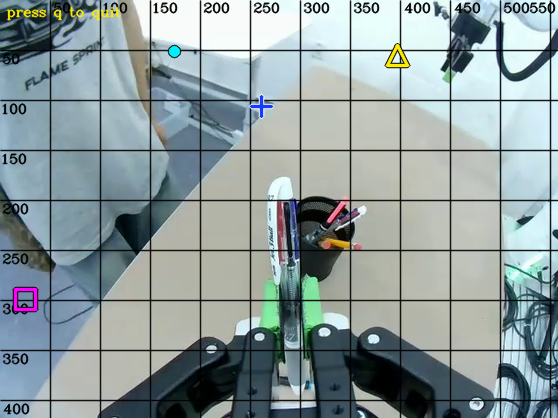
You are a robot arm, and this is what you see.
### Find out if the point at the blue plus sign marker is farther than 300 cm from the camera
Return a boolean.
false

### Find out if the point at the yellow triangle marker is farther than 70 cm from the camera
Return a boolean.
true

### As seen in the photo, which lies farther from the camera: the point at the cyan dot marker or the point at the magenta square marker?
point at the cyan dot marker

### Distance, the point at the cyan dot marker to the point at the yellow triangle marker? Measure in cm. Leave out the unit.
160.6

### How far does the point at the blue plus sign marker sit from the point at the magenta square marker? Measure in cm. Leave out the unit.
185.9

